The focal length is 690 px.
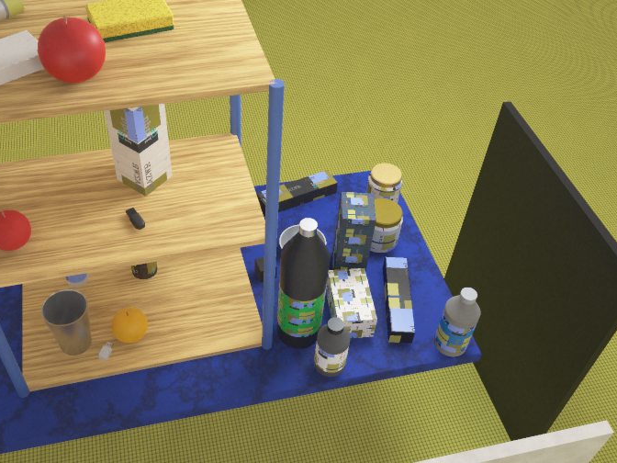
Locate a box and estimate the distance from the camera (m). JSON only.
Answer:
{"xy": [302, 191], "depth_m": 1.612}

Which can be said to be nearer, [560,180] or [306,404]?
[560,180]

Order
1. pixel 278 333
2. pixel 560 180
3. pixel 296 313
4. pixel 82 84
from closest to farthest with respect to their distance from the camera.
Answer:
pixel 82 84
pixel 296 313
pixel 278 333
pixel 560 180

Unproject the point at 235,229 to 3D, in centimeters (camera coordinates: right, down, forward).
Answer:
(-12.2, -0.4, 113.6)

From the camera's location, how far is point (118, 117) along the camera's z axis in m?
1.073

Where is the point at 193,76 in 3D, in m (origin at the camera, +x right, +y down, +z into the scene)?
(-0.153, -0.205, 0.905)

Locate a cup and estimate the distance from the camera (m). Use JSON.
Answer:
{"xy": [66, 313], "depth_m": 1.296}

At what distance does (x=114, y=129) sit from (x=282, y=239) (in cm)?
52.1

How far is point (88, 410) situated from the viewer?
1.235 metres

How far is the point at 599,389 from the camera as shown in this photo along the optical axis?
2044mm

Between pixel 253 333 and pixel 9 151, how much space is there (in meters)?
1.681

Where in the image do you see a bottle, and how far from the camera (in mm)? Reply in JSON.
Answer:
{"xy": [331, 348], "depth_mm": 1251}

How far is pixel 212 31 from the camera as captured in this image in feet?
3.224

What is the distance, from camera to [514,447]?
0.990 meters

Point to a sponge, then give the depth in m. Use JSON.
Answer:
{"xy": [129, 17], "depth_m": 0.948}

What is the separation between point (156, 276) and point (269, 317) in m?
0.309

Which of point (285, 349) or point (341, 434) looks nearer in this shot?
point (285, 349)

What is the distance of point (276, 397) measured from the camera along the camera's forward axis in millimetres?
1298

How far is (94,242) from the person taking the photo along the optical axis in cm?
109.5

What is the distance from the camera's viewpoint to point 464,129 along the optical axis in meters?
2.848

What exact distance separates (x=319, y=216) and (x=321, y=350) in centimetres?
42.7
